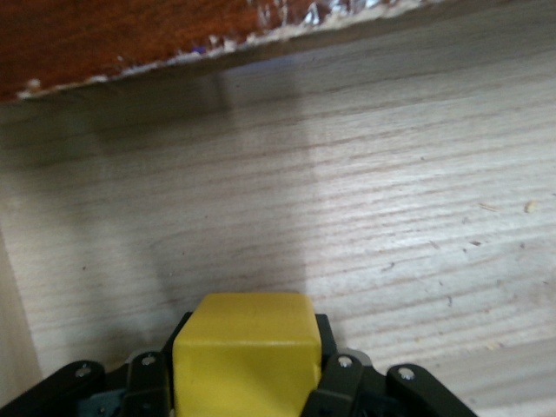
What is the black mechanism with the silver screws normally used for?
Gripping and holding objects
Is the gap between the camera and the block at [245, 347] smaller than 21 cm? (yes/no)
Yes.
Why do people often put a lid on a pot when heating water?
A lid keeps the heat in, so the water boils sooner.
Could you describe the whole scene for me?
A black gripper holds a smooth yellow block above a pale, wood-grained surface, which looks like the inside of a drawer. A reddish-brown wooden panel with a chipped, worn edge runs across the top. A few small crumbs or specks are scattered on the pale wood.
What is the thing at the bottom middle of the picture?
It is a plain yellow block.
